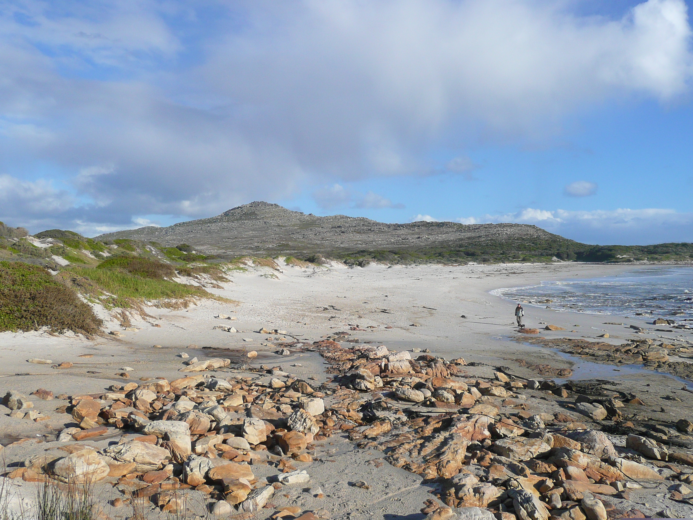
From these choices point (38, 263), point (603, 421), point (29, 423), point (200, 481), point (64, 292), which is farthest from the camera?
point (38, 263)

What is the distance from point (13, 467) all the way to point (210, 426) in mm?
1982

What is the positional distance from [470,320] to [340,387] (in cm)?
1118

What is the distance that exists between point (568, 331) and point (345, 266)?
38040mm

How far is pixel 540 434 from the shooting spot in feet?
18.4

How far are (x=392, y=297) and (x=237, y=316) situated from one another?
418 inches

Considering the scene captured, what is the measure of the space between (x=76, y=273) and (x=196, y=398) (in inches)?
422

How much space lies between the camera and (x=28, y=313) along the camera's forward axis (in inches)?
398

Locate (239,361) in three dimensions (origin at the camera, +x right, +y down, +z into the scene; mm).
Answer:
(-2473, 2360, 9805)

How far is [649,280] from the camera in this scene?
38.8 m

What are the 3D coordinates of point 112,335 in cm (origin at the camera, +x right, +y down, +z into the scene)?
(-636, 205, 1160)

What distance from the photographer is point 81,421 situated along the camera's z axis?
535 cm

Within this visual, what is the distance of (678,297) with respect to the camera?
971 inches

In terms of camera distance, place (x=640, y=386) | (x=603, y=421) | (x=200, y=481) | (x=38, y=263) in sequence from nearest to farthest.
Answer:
(x=200, y=481), (x=603, y=421), (x=640, y=386), (x=38, y=263)

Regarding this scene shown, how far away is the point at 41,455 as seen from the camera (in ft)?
13.8

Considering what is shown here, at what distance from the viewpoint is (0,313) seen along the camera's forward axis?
9.85 m

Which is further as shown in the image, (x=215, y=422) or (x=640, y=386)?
(x=640, y=386)

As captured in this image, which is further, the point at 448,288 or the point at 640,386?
the point at 448,288

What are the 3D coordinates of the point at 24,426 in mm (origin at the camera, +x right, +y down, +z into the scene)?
(-3854, 1995, 5131)

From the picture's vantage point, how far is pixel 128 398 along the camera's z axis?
6.24 m

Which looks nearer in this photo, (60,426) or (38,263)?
(60,426)

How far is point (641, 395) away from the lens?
815 cm

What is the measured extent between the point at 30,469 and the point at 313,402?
135 inches
